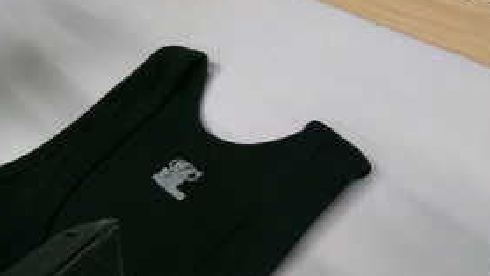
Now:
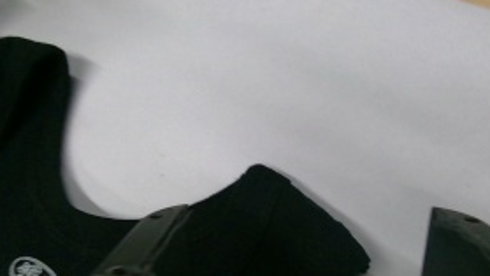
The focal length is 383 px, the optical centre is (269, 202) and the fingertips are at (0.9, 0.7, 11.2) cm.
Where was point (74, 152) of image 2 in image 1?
[207, 110]
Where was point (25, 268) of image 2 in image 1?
[178, 164]
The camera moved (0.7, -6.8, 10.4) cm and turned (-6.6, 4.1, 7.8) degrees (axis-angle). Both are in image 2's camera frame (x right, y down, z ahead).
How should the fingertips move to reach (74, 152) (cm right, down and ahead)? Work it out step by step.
Same point in image 1: (207, 110)
Lens distortion: small
Corrected for the turn = (207, 110) rotated by (6.6, -4.1, -7.8) degrees = (160, 72)
Disparity in x = 160 - 74 = 86 px
Pixels from centre = 160 - 269 = -109 px
Depth = (focal length · move right - pixels from centre · move ahead) / disparity = (383 · 0.7 - (-109) · 10.4) / 86 = (268.1 - (-1133.6)) / 86 = 1401.7 / 86 = 16.3 cm
Right of the camera = (x - centre x) · depth / focal length = (74 - 269) · 16.3 / 383 = -8.3 cm
Down from the camera = (y - centre y) · depth / focal length = (152 - 202) · 16.3 / 383 = -2.1 cm
Offset = (right, down, depth) - fingertips = (-8.3, -2.1, 16.3) - (0.9, 0.7, 11.2) = (-9.2, -2.8, 5.1) cm
Between the fingers? no
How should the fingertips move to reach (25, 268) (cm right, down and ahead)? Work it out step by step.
Same point in image 1: (178, 164)
Lens distortion: small
Corrected for the turn = (178, 164) rotated by (6.6, -4.1, -7.8) degrees = (139, 133)
Disparity in y = 133 - 268 = -135 px
Pixels from centre = 133 - 202 = -69 px
Depth = (focal length · move down - pixels from centre · move ahead) / disparity = (383 · (-6.8) - (-69) · 10.4) / (-135) = (-2604.4 - (-717.6)) / (-135) = -1886.8 / (-135) = 14.0 cm
Right of the camera = (x - centre x) · depth / focal length = (25 - 269) · 14.0 / 383 = -8.9 cm
Down from the camera = (y - centre y) · depth / focal length = (268 - 202) · 14.0 / 383 = 2.4 cm
Offset = (right, down, depth) - fingertips = (-8.9, 2.4, 14.0) - (0.9, 0.7, 11.2) = (-9.8, 1.7, 2.8) cm
Between the fingers? no
